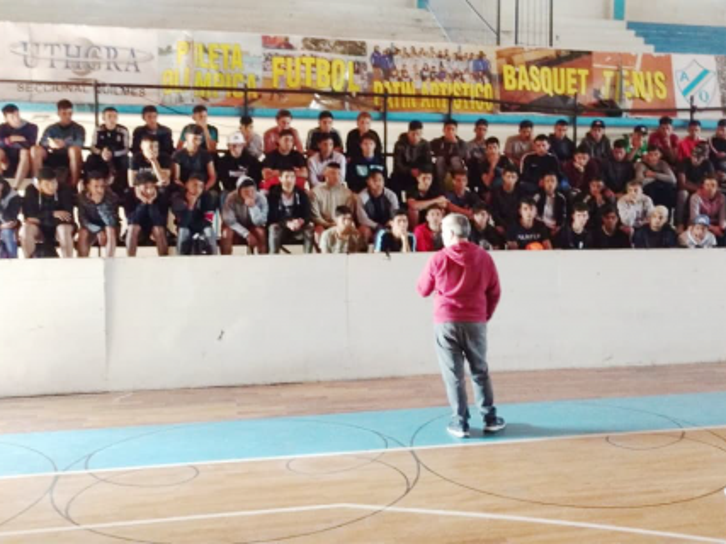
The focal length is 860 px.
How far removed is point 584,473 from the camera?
196 inches

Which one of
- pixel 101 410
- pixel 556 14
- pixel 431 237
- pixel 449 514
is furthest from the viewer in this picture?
pixel 556 14

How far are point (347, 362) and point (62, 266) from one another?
2631 millimetres

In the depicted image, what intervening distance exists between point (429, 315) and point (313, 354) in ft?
3.80

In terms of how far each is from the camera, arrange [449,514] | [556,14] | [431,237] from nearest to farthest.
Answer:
1. [449,514]
2. [431,237]
3. [556,14]

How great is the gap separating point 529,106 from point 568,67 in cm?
79

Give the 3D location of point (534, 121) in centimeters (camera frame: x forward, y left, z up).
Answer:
(1107, -223, 196)

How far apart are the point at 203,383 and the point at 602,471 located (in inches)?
156

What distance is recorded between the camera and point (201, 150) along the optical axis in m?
8.65

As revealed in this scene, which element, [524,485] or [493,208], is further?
[493,208]

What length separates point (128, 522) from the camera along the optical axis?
4.34 meters

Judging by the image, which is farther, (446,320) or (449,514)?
(446,320)

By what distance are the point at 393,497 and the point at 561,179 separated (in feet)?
17.8

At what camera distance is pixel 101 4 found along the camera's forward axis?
1165 centimetres

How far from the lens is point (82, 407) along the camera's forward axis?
7.07 meters

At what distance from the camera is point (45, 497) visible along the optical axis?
480 centimetres

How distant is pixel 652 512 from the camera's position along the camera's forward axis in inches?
169

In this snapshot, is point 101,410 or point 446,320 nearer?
point 446,320

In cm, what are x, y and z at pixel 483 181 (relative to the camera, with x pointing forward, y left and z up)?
(913, -129, 97)

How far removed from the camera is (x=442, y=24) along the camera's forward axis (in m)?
13.1

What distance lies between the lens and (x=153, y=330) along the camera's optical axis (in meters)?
7.70

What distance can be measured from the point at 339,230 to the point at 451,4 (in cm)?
674

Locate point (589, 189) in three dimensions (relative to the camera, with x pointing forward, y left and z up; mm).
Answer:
(9237, -2465, 900)
